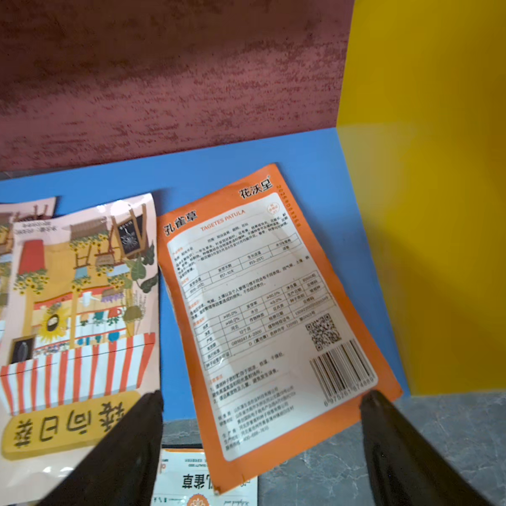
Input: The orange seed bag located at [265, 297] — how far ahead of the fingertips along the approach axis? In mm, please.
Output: About 91 mm, forward only.
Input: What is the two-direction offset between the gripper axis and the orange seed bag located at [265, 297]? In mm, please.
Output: Move 4 mm to the right and 23 mm down.
